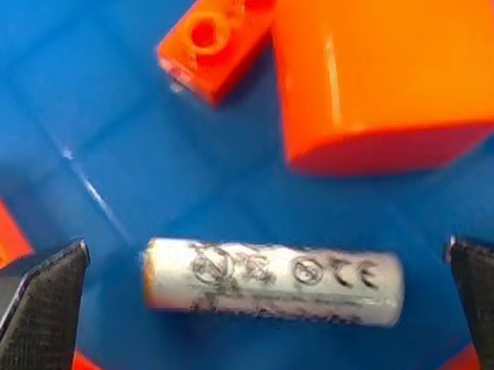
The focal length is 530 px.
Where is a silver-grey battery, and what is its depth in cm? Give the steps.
Location: (274, 282)
Opposite edges: (145, 274), (402, 291)
Size in the image = √((402 - 145)² + (291 - 274)²) = 258 px
Actual size ≈ 4.8 cm
Depth = focal length · actual size / size in the image = 530 · 4.8 / 258 = 9.9 cm
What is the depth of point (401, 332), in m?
0.10
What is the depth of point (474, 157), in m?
0.11
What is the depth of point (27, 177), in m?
0.12
